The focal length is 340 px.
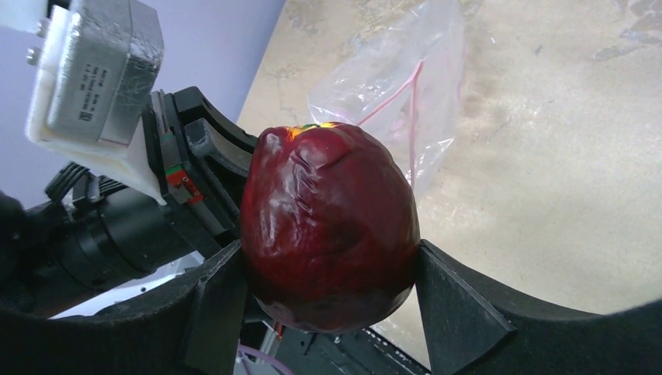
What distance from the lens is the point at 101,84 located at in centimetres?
10.6

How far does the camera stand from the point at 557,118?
13.54 inches

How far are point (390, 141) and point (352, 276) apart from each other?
0.360m

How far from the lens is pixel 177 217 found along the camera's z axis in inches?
5.88

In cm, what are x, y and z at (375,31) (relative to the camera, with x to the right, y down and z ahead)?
(5.7, -24.0, 50.5)

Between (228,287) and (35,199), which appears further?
(35,199)

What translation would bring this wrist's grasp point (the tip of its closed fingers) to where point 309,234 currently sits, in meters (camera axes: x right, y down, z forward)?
(-0.007, -0.012, -0.036)

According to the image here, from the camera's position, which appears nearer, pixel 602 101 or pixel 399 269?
pixel 399 269

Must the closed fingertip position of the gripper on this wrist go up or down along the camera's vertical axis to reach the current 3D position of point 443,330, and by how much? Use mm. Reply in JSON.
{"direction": "down", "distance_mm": 18}

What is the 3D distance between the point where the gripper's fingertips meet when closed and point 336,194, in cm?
4.4

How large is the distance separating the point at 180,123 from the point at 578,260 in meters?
0.347

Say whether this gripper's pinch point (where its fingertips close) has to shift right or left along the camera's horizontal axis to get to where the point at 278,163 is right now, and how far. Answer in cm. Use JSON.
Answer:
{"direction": "left", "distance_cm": 1.8}

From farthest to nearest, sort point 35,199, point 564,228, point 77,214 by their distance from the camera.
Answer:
point 35,199
point 564,228
point 77,214

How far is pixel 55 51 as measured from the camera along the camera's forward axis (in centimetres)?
9.8

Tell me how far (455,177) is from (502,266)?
0.109 m

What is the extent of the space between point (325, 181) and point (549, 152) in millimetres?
320

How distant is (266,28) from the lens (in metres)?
0.667

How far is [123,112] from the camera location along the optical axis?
0.114 m

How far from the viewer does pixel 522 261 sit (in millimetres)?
337

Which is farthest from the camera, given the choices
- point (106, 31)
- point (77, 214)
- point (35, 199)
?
point (35, 199)

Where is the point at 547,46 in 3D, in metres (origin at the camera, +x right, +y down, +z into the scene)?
(0.228, -0.157, 0.362)

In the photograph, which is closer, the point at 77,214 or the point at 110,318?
the point at 110,318

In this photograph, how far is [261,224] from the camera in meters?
0.117

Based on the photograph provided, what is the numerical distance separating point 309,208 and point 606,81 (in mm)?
363

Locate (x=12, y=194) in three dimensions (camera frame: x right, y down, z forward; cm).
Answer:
(-46.1, 0.3, 47.6)

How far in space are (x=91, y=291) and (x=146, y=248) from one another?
1.46 inches

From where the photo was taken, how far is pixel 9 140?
454 mm
